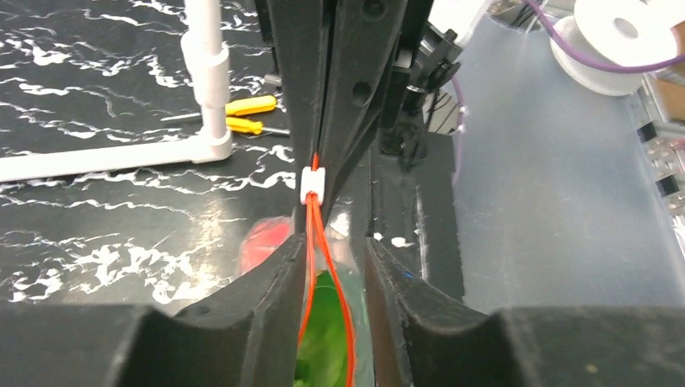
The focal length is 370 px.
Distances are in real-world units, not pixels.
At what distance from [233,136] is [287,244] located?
387 millimetres

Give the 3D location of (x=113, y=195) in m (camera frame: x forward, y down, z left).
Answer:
(0.417, 0.003, 0.266)

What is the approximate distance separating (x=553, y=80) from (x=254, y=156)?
567 mm

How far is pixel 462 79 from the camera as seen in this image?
623 mm

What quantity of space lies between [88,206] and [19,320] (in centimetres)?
45.7

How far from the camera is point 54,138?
0.43 meters

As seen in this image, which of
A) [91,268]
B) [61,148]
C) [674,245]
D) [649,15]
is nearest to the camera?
[91,268]

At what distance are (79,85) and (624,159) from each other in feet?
2.80

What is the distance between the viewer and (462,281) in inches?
18.41

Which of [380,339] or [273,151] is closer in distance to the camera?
[380,339]

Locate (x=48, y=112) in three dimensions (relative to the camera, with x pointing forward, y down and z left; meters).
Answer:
(0.443, -0.101, 0.364)

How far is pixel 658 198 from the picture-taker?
61.0 centimetres

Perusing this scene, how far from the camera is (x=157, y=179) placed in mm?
437

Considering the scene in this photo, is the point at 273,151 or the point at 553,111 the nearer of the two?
the point at 273,151

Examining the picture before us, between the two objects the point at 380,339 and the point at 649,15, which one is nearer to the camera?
the point at 380,339

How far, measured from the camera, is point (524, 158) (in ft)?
1.90

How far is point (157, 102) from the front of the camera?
1.578ft

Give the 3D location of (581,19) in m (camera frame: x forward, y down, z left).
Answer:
(0.653, -0.311, -0.428)

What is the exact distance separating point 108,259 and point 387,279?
39.9 centimetres

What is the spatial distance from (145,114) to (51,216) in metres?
0.16

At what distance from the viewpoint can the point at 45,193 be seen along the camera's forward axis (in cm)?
40.2

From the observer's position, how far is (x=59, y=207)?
0.40m

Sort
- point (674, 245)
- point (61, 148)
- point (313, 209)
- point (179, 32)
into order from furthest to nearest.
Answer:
point (674, 245) → point (179, 32) → point (61, 148) → point (313, 209)
